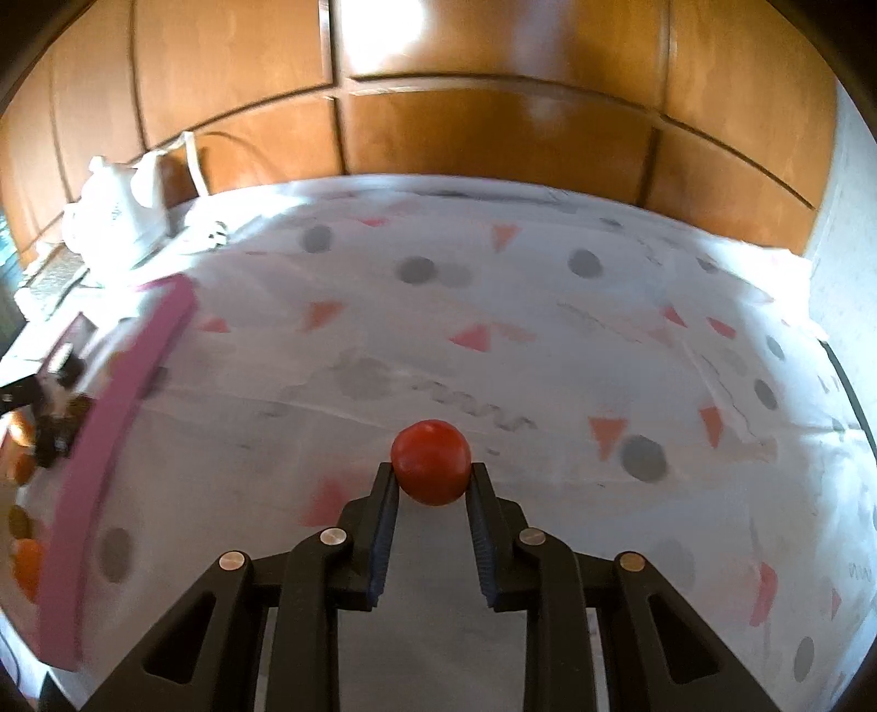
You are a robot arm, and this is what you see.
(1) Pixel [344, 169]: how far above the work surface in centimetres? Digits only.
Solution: 3.9
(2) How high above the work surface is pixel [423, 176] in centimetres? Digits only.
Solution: 3.2
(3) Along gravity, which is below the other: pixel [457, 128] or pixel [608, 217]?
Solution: pixel [608, 217]
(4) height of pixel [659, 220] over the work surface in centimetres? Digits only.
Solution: 3.0
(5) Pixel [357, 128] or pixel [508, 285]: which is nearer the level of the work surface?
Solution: pixel [508, 285]
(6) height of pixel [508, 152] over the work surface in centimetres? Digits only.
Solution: 6.9
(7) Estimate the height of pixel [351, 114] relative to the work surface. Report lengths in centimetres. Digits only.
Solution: 11.7
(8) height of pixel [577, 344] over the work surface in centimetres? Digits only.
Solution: 0.0
